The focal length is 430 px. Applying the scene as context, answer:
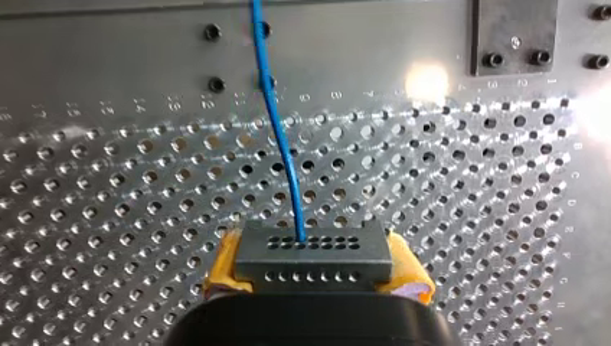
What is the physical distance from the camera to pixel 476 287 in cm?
31.5

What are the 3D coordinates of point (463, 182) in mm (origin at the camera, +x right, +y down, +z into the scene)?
(106, -2, 294)

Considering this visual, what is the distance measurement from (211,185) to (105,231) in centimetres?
7.4

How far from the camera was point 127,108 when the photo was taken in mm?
265

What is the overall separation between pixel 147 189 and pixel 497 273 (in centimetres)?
25.0

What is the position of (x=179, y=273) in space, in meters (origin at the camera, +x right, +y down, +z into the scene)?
(-0.087, 0.060, 0.295)

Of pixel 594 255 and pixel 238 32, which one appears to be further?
pixel 594 255

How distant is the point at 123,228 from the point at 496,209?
251 millimetres

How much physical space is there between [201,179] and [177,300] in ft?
0.287

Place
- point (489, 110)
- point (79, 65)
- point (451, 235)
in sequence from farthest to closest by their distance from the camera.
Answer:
point (451, 235), point (489, 110), point (79, 65)

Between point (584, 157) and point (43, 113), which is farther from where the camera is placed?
point (584, 157)

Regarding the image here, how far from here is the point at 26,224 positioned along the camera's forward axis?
277 millimetres

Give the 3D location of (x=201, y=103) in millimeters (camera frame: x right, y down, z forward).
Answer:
(-65, -51, 267)

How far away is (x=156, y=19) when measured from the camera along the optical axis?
25.4 centimetres

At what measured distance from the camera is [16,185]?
272mm

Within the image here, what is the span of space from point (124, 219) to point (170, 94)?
87 millimetres

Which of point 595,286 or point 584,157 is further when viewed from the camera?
point 595,286

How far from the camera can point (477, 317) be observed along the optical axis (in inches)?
12.67

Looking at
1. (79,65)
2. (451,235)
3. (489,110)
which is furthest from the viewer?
(451,235)

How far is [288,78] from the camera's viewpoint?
26.8cm

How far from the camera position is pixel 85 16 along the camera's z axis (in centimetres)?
25.1

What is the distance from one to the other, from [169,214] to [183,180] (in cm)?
2.4

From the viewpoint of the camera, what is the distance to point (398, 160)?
0.289 metres
